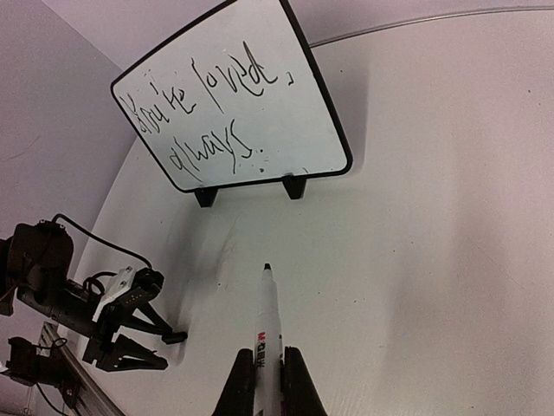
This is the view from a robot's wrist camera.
For the log: distance between the point at (x=110, y=97) and the white marker seen at (x=270, y=321)?
[A] 1316 mm
[B] 412 mm
[C] 606 mm
[D] 893 mm

D

Please tell me the depth of the white marker seen at (x=270, y=321) as seen from the camera.
[A] 105 mm
[B] 65 mm
[C] 25 mm
[D] 41 mm

A

What's the depth of the point at (x=151, y=92) in this frame?
[A] 76 mm
[B] 161 mm
[C] 345 mm

C

Checking: how far is the point at (x=459, y=211) from my camera right now?
[A] 523 mm
[B] 244 mm

B

What's nearer the camera in this picture, the point at (x=518, y=319) or the point at (x=82, y=315)?
[A] the point at (x=82, y=315)
[B] the point at (x=518, y=319)

B

